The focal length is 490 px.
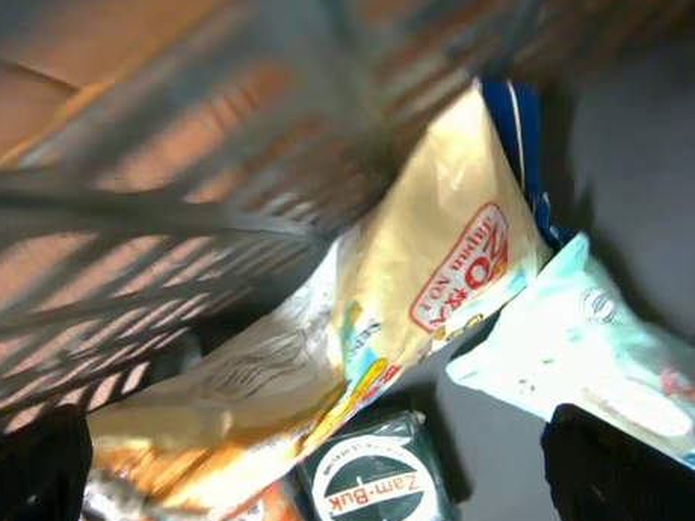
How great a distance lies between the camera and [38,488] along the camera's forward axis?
3.09 inches

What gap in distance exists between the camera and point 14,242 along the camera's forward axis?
0.06 m

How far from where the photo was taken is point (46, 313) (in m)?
0.09

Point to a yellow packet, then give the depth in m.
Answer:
(431, 274), 0.133 m

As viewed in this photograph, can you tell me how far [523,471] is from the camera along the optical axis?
0.24 m

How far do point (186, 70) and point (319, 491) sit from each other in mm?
224

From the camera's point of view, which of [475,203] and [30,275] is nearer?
[30,275]

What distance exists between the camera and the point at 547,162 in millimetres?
226

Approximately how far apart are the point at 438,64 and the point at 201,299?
0.435 ft

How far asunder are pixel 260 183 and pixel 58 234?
0.04 metres

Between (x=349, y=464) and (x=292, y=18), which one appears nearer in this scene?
(x=292, y=18)

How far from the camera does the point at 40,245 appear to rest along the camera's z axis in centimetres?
6.3

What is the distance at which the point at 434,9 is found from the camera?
0.216ft

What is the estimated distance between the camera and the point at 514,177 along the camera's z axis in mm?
142

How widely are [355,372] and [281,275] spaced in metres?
0.11

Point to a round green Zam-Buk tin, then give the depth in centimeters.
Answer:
(376,477), 22.8 centimeters

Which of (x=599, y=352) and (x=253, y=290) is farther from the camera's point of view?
(x=253, y=290)

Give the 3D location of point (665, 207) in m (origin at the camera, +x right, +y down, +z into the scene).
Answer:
(0.140, -0.023, 0.225)

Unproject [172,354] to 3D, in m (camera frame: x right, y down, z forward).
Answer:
(-0.090, 0.048, 0.248)
